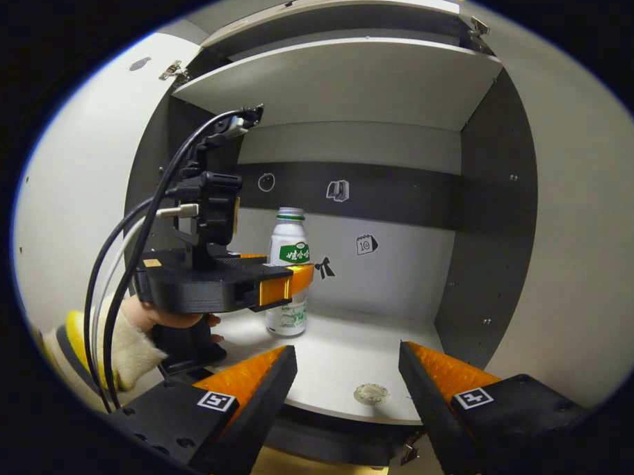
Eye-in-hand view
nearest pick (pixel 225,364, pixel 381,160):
Pixel 225,364
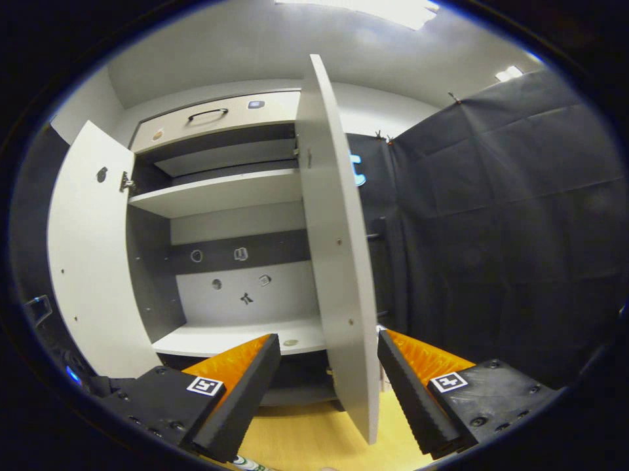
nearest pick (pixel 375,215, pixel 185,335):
Pixel 185,335
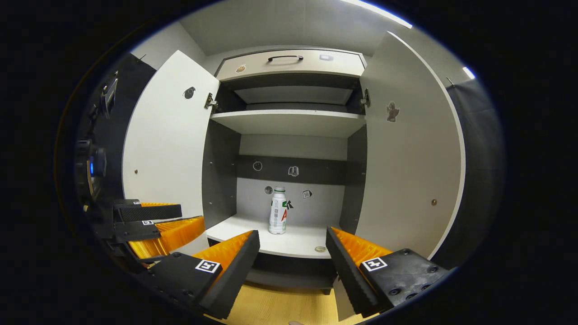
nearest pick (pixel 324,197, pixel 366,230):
Pixel 366,230
